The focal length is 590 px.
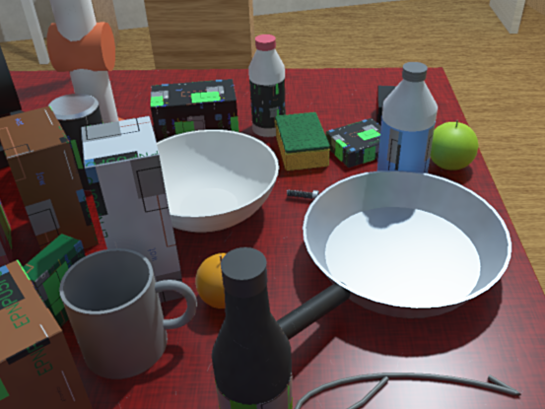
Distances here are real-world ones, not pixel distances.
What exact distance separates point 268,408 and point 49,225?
1.273 feet

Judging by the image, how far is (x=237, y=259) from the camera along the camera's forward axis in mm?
393

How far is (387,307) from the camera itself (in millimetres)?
618

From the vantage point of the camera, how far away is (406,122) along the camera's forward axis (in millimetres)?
737

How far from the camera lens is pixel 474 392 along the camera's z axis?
568 millimetres

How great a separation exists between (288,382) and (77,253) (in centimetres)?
30.5

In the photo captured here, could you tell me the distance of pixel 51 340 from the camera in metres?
0.450

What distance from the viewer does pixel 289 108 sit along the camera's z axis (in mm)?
1009

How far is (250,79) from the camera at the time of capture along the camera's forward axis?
2.938 ft

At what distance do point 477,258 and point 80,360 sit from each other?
0.462 meters

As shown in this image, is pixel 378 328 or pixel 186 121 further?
pixel 186 121

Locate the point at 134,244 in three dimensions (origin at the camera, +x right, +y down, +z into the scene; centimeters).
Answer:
(-14.1, 4.1, 61.5)

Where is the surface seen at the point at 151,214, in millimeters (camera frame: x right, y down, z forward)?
(-120, 10, 598)

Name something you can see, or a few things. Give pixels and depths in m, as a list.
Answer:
- box (46, 176): 0.671 m
- bottle (266, 86): 0.886 m

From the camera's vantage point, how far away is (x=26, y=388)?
458 mm

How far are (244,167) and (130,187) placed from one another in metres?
0.281

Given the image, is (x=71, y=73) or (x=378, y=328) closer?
(x=378, y=328)
